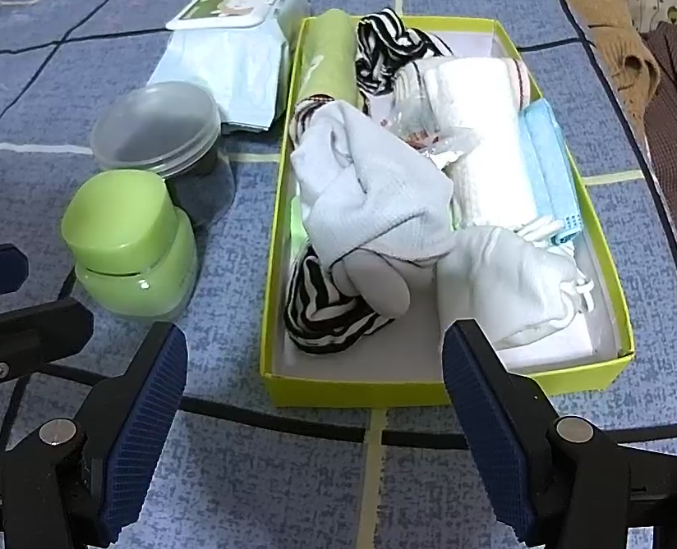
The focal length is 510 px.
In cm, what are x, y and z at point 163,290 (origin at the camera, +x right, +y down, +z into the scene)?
(-7.8, 0.9, 21.8)

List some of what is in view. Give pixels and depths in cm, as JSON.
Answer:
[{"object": "lime-green box", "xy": [277, 217], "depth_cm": 23.3}, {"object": "light blue cloth", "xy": [552, 159], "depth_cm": 23.9}, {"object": "rolled green towel", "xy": [326, 65], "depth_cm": 26.4}, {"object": "folded white cloth", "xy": [486, 134], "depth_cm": 23.6}]

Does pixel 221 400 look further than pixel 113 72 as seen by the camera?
No

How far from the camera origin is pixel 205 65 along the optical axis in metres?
0.273

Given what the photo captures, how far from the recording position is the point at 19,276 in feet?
0.539

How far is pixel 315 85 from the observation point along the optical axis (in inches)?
10.03

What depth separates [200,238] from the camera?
267mm

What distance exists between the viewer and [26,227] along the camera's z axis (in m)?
0.276

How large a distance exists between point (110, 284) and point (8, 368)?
9.7 centimetres

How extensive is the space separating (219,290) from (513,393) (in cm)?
18.2

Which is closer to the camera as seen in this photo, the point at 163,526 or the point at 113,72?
the point at 163,526

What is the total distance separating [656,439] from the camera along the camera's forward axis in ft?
0.614

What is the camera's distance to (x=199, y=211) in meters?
0.257

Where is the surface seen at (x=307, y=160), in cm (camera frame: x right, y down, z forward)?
(-1.3, -4.8, 20.9)

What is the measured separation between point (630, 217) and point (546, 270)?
0.402 feet

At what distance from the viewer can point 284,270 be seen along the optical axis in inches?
9.09

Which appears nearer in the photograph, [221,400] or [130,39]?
[221,400]

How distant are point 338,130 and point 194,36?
128mm
